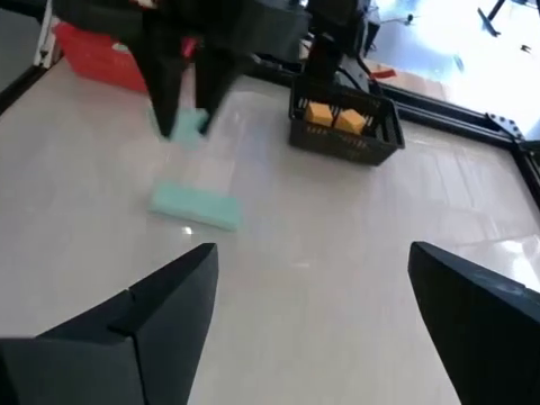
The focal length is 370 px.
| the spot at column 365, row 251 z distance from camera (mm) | 403 |
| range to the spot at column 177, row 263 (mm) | 90 |
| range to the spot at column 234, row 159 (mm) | 451 |
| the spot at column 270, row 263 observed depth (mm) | 366 |
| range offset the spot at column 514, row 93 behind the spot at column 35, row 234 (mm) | 2414 |
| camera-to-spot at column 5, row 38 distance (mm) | 1721 |
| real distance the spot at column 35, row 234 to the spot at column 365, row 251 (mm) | 323 |
